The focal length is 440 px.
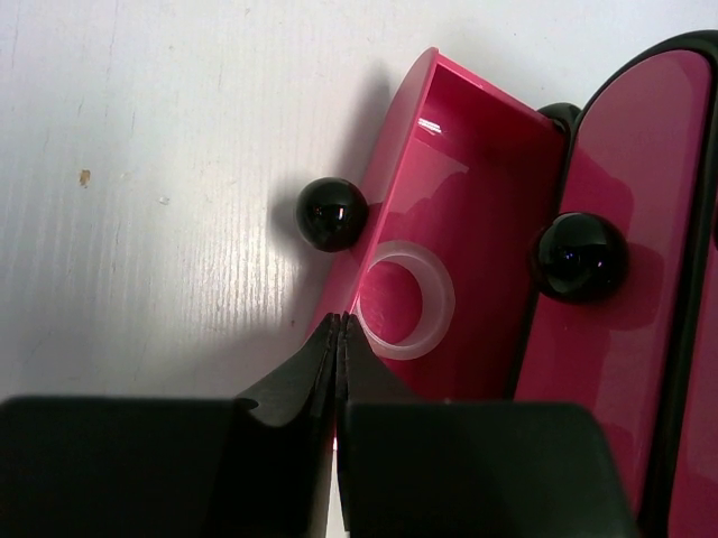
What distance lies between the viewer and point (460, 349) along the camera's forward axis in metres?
0.215

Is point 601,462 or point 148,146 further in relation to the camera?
point 148,146

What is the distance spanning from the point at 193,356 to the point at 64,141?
0.321 feet

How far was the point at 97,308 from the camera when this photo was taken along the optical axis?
0.168m

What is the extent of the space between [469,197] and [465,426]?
208 millimetres

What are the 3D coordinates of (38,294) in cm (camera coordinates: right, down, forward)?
(-11.9, 0.7, 16.1)

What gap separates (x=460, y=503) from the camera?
0.096 ft

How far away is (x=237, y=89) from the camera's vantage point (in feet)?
0.648

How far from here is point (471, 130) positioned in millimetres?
222

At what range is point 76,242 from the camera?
6.58 inches

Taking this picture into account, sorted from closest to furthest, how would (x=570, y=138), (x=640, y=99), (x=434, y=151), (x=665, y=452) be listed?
(x=665, y=452), (x=640, y=99), (x=570, y=138), (x=434, y=151)

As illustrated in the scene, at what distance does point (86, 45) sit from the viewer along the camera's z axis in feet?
0.571

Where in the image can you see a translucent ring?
(406,299)

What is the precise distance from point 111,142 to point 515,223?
0.636ft

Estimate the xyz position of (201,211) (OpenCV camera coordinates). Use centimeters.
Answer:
(-6.7, -2.7, 18.7)

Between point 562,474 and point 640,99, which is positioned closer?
point 562,474

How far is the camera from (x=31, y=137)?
0.538 ft

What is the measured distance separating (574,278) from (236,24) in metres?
0.182
